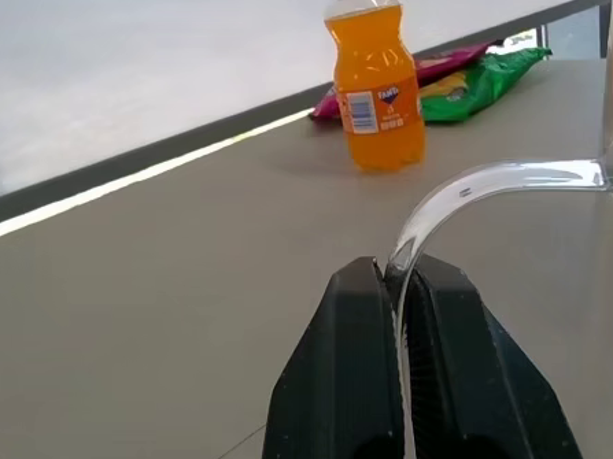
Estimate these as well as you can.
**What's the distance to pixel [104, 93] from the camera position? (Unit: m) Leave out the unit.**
0.668

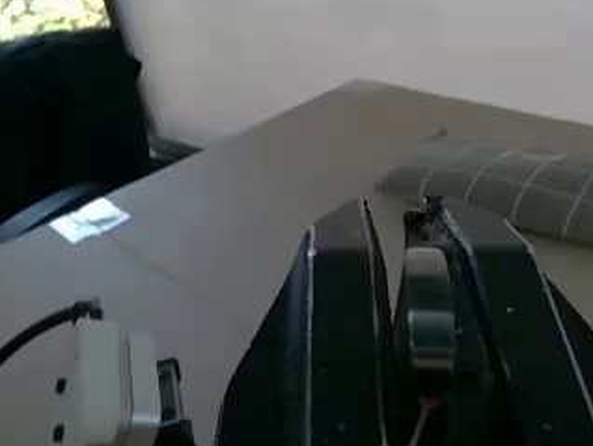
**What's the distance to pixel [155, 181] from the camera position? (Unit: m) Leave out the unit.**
0.793

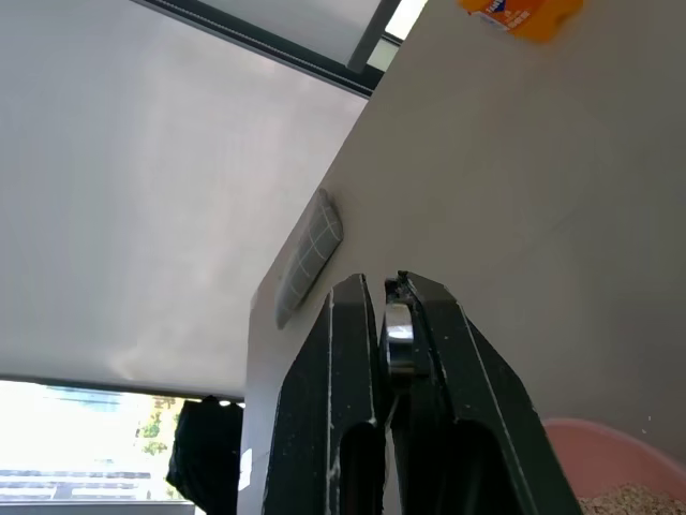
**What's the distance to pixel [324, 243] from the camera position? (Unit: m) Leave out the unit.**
0.614

